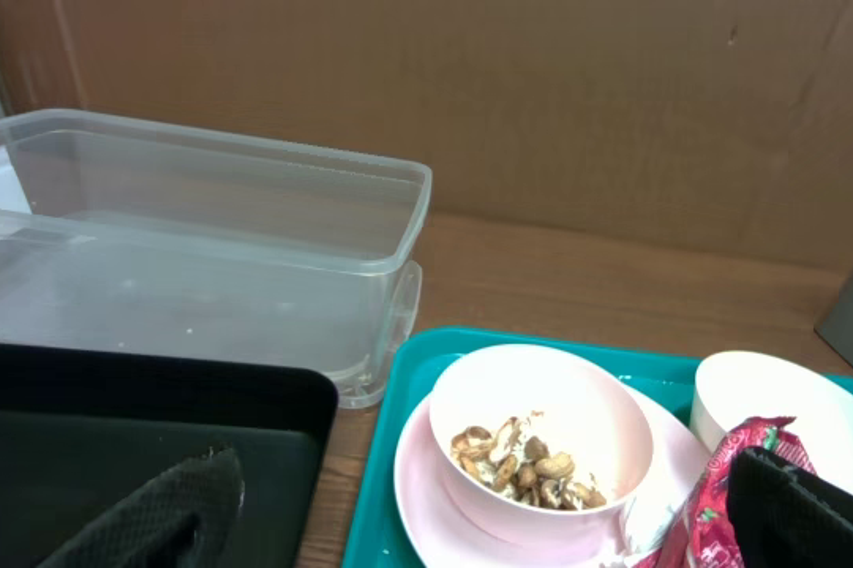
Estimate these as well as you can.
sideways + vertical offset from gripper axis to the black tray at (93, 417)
21.8 cm to the left, then 11.8 cm down
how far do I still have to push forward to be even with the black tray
about 15.0 cm
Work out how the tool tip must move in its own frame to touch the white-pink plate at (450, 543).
1.6 cm to the left, then 14.3 cm down, then 9.2 cm forward
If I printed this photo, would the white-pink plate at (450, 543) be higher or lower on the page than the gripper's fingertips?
lower
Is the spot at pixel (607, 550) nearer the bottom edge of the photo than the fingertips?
yep
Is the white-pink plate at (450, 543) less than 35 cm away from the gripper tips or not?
yep
